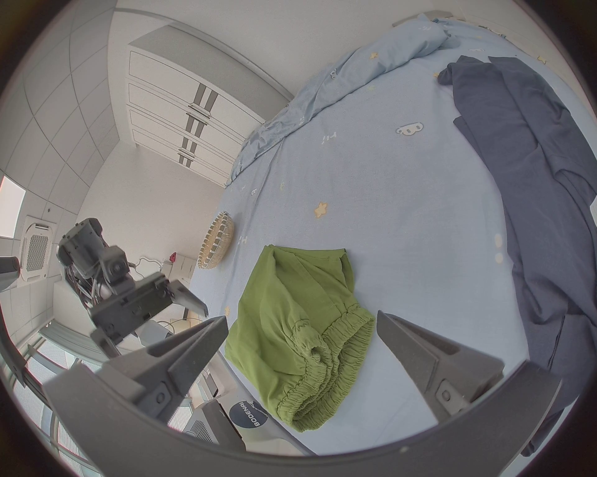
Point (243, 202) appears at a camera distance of 28.6 inches.
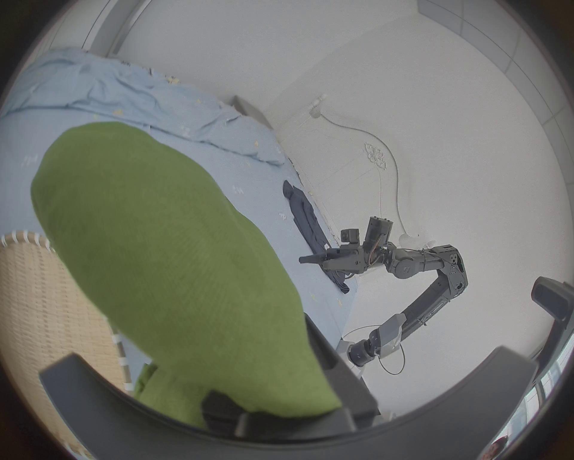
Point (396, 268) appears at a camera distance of 12.1 inches.
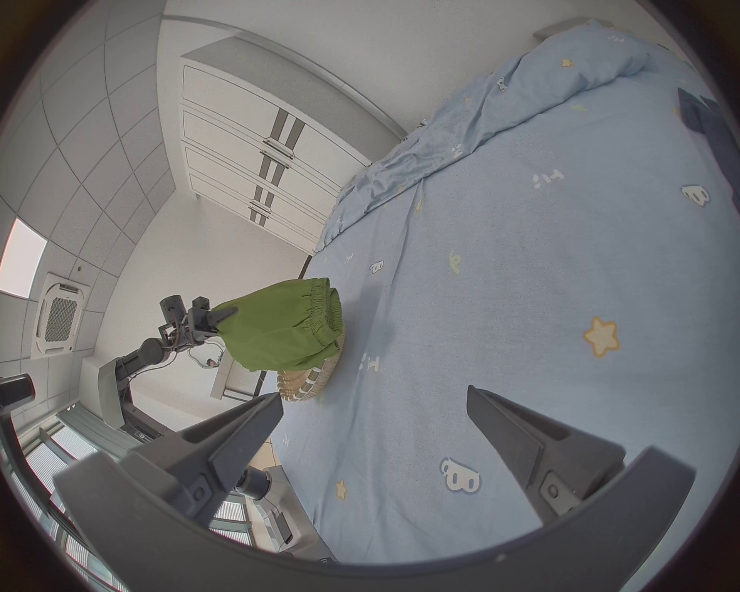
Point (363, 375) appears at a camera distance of 14.1 inches.
